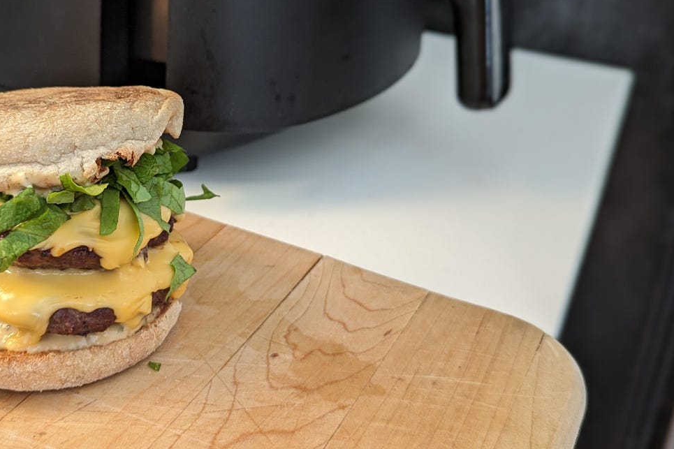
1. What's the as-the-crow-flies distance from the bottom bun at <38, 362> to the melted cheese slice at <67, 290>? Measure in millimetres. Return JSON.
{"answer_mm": 26}
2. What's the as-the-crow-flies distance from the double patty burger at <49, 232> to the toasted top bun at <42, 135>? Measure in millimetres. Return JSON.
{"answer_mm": 32}
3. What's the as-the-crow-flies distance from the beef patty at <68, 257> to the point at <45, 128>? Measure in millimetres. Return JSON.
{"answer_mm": 46}
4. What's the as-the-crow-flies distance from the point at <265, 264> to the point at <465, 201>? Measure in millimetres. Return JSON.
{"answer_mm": 121}
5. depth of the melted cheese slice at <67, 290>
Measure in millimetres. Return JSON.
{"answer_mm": 481}
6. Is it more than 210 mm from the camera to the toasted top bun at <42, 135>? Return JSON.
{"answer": true}
